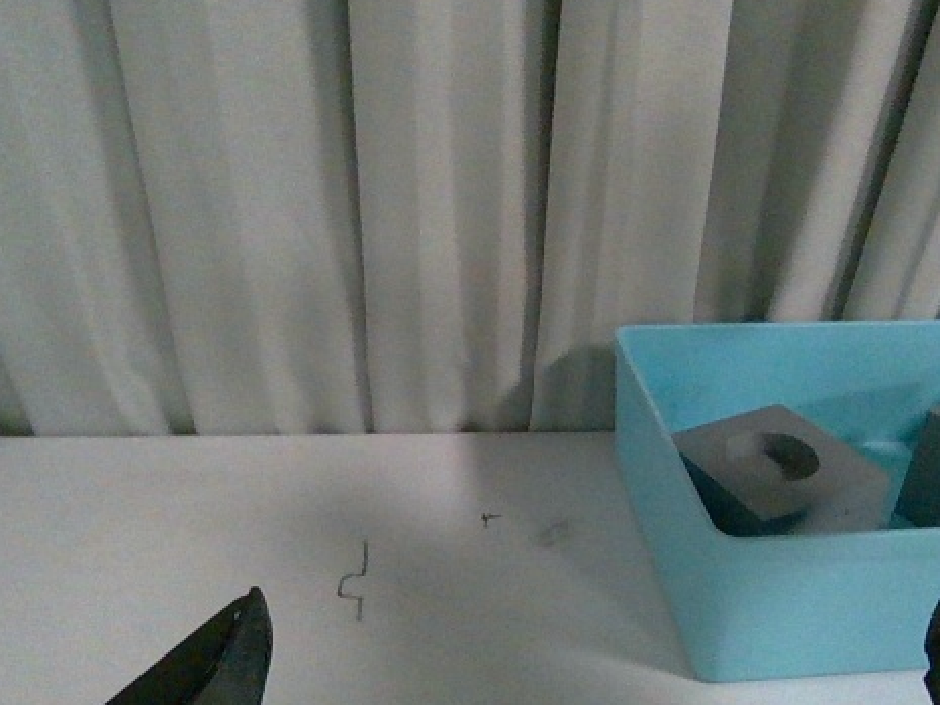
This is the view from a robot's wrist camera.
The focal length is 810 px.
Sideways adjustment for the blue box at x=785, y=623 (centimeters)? 12.5 centimetres right.
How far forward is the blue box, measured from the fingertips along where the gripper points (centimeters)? Roughly 21.4 centimetres.
